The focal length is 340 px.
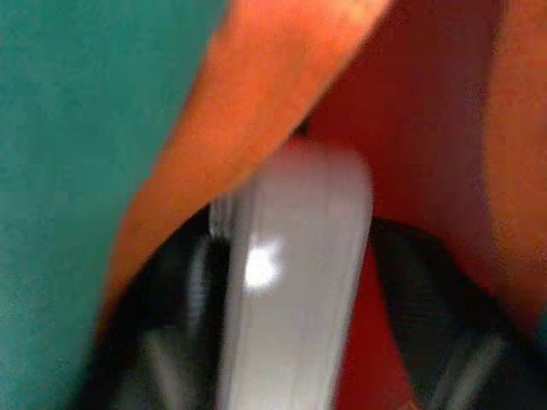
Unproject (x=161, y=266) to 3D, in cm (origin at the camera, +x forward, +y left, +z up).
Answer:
(6.4, 2.1, -1.1)

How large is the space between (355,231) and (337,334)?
0.023 meters

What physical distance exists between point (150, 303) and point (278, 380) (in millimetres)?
33

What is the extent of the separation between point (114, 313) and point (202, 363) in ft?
0.064

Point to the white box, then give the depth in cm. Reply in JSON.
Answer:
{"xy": [291, 282], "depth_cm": 6.7}

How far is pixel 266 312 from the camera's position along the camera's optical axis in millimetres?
68

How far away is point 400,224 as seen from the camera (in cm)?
8.0

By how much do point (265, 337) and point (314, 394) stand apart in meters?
0.019

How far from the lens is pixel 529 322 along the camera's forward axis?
6.0 cm

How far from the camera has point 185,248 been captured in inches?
2.66

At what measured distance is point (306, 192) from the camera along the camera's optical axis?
2.55 inches

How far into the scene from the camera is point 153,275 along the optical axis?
0.063 m

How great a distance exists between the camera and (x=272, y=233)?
0.213 feet

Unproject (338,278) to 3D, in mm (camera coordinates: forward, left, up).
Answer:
(68, -13, -15)

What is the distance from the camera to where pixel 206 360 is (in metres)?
0.066
